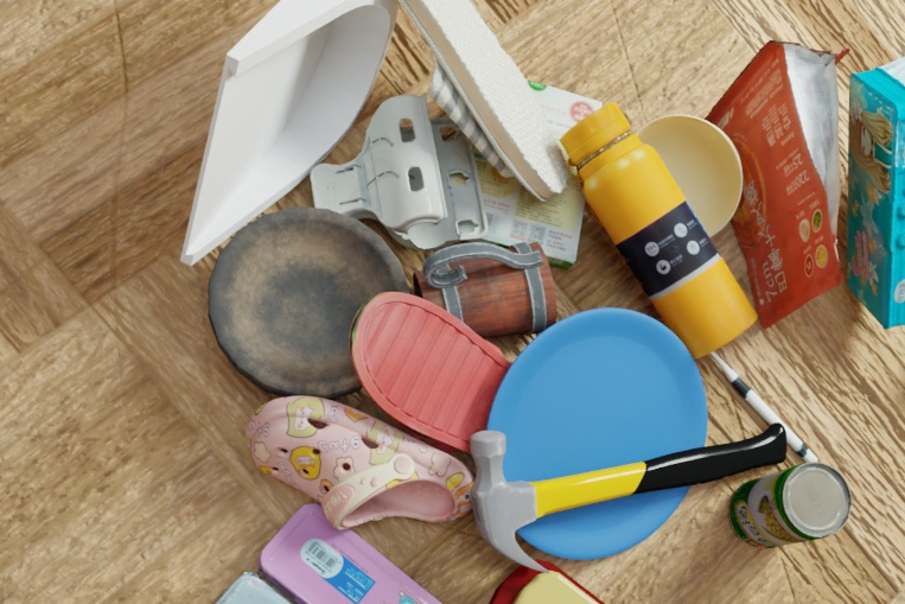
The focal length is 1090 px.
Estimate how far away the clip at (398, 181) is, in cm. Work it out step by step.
Edges: (310, 174), (477, 175)
Actual size ≈ 14.4 cm
Size in pixels = sqrt((477 - 310)^2 + (175 - 174)^2) = 167 px
Depth = focal length * actual size / size in pixels = 1090 * 14.4 / 167 = 94.0 cm
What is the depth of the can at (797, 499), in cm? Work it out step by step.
Edges: (731, 522), (849, 491)
Actual size ≈ 11.0 cm
Size in pixels = sqrt((849 - 731)^2 + (522 - 491)^2) = 122 px
Depth = focal length * actual size / size in pixels = 1090 * 11.0 / 122 = 98.3 cm
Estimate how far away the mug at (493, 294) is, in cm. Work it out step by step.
Edges: (415, 283), (552, 283)
Actual size ≈ 11.9 cm
Size in pixels = 552 - 415 = 137 px
Depth = focal length * actual size / size in pixels = 1090 * 11.9 / 137 = 94.7 cm
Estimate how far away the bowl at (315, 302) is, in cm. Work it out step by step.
Edges: (208, 290), (408, 290)
Actual size ≈ 16.9 cm
Size in pixels = 408 - 208 = 200 px
Depth = focal length * actual size / size in pixels = 1090 * 16.9 / 200 = 92.1 cm
